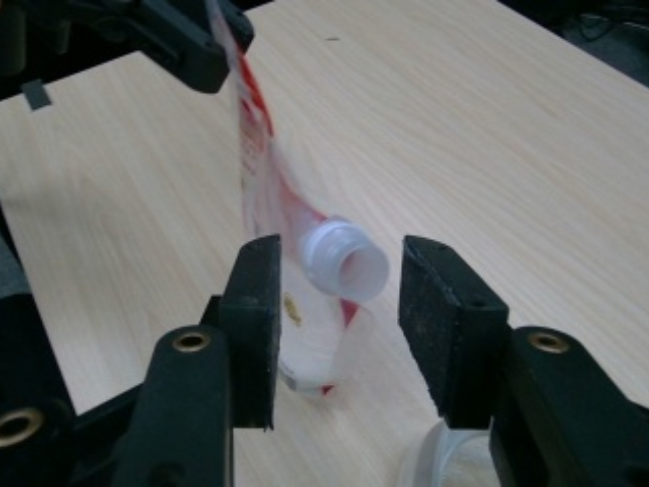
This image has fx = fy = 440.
Q: Is the camera more than 8 in away from the spot at pixel column 532, row 203? (yes/no)
A: Yes
Q: Compared with the spot at pixel column 1, row 165, is the spot at pixel column 82, row 457 farther from the camera? (yes/no)
A: No
Q: Taking depth into account, what's the distance between the spot at pixel column 114, row 21 and the spot at pixel column 532, row 203?
A: ~13.4 in
Q: Find out if the spot at pixel column 169, row 248 is farther than 20 in from the camera
(yes/no)
A: No
